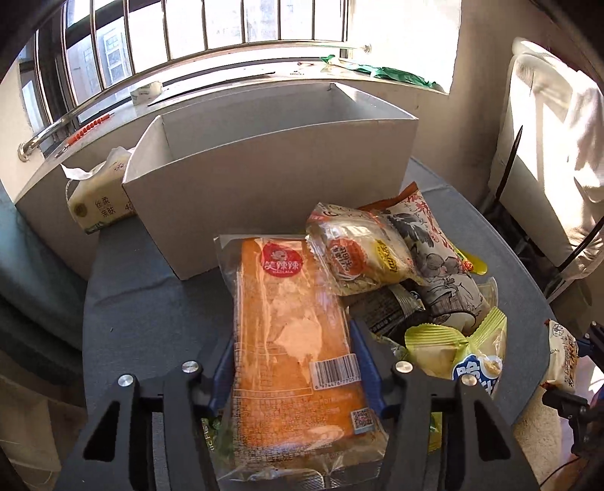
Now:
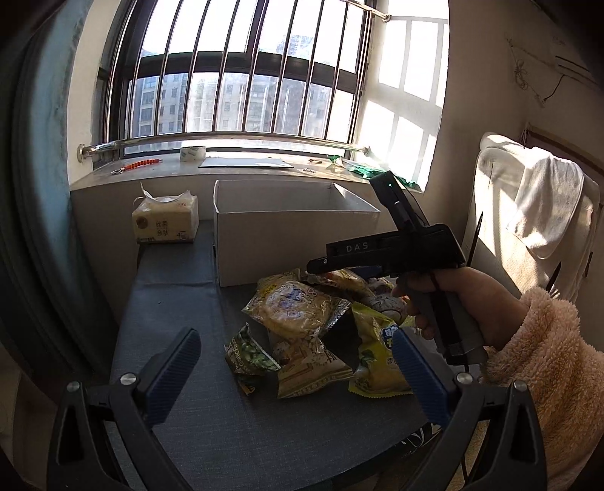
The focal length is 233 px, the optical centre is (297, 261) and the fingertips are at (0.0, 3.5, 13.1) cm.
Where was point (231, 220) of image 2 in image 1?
[153, 183]
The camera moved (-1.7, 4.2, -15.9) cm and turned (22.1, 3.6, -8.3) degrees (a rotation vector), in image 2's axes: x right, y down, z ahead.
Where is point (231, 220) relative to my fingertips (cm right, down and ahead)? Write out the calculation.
In image 1: (153, 183)
Lens distortion: too large to triangulate
Estimated depth ≈ 29.6 cm
Right of the camera ≈ -8.8 cm
Down from the camera ≈ -5.5 cm
From the fingertips = (right, down, depth) - fingertips = (-8.8, -5.5, 29.6) - (0.0, 3.5, 13.1) = (-8.8, -9.0, 16.5) cm
Is that point where the fingertips would close? no
